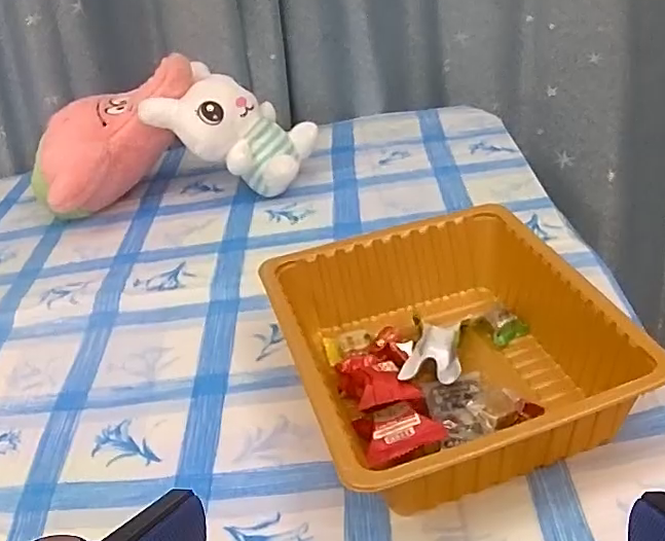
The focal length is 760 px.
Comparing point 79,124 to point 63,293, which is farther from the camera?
point 79,124

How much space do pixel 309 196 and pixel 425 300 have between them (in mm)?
259

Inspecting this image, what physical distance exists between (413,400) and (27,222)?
2.058 feet

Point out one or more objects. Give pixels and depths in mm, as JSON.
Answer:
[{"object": "blue-checked table", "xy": [50, 389], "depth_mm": 623}, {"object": "white rabbit plush", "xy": [235, 132], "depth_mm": 835}, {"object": "orange plastic tray", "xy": [585, 317], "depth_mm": 516}, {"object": "pink plush", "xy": [102, 147], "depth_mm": 854}]

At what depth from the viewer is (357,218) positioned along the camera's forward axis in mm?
801

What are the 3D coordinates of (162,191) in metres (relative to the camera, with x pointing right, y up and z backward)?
(-0.211, 0.098, -0.938)

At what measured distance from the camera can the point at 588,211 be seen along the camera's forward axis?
1.182 m

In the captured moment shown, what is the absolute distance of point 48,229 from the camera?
35.29 inches

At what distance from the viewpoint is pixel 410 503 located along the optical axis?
0.444 metres

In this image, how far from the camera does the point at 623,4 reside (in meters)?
1.007

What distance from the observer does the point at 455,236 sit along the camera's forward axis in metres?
0.645

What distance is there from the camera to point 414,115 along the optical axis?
3.434 feet

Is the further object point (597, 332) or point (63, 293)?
point (63, 293)

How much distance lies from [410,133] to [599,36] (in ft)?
1.082

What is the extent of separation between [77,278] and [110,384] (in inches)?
7.88

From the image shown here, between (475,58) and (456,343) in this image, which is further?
(475,58)

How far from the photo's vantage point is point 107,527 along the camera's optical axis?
48.2 centimetres

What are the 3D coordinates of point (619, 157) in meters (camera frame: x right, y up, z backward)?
(0.442, 0.180, -1.134)
